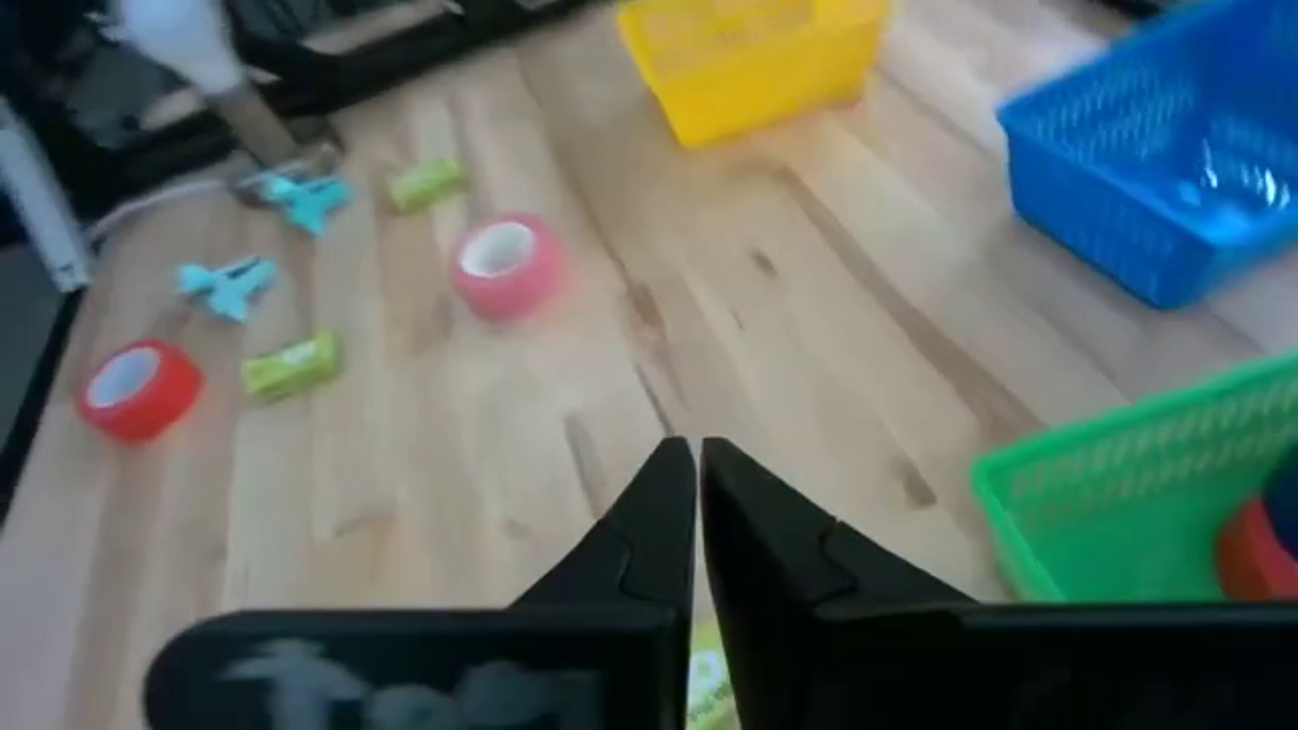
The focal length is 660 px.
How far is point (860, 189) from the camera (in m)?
0.368
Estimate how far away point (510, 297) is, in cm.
36.4
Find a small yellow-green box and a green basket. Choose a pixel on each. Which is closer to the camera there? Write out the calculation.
Small yellow-green box: pixel (295, 368), depth ~ 37.2 cm
Green basket: pixel (1110, 495), depth ~ 22.9 cm
Comparison: 22.9 < 37.2
Answer: green basket
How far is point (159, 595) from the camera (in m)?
0.313
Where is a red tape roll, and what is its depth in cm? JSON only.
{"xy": [147, 384], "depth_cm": 37.4}
